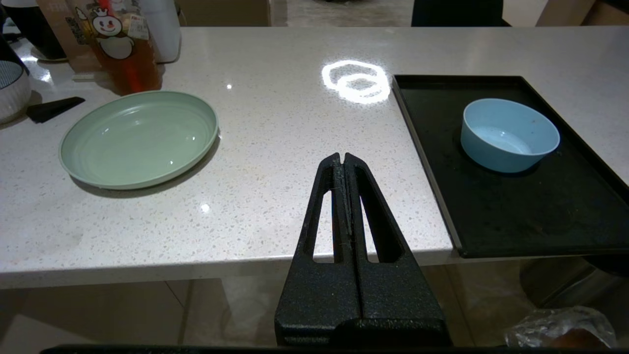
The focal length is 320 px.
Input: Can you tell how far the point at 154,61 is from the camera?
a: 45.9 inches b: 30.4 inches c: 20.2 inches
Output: c
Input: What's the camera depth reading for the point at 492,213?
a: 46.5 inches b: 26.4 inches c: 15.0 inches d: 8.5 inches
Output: c
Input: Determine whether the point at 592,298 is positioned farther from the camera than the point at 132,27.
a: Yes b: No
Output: a
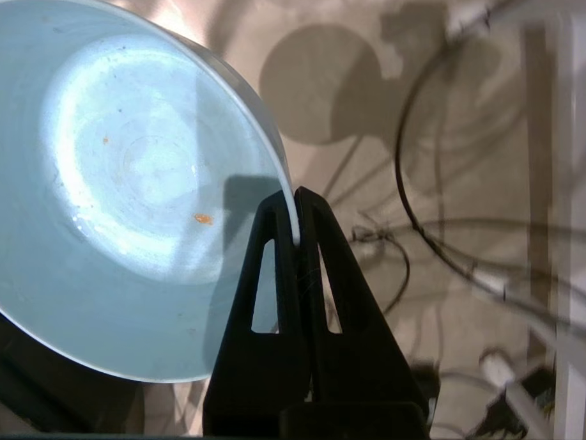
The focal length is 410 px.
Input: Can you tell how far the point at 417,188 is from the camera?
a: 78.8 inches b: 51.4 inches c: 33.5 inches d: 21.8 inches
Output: d
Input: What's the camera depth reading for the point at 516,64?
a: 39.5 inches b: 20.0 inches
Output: b
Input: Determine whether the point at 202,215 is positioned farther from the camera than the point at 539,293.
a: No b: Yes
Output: a
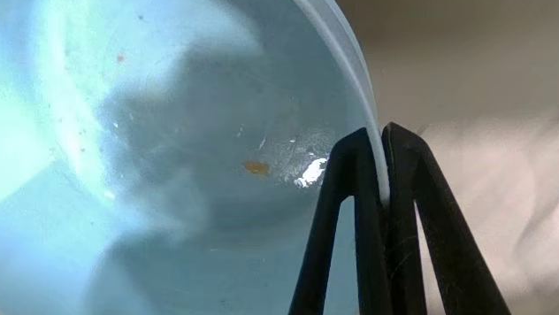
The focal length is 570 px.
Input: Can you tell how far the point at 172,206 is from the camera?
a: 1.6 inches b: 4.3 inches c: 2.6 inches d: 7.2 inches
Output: d
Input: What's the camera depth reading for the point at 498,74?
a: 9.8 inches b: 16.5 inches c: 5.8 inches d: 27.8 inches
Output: b
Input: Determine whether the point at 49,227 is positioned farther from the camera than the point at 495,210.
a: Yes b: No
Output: b
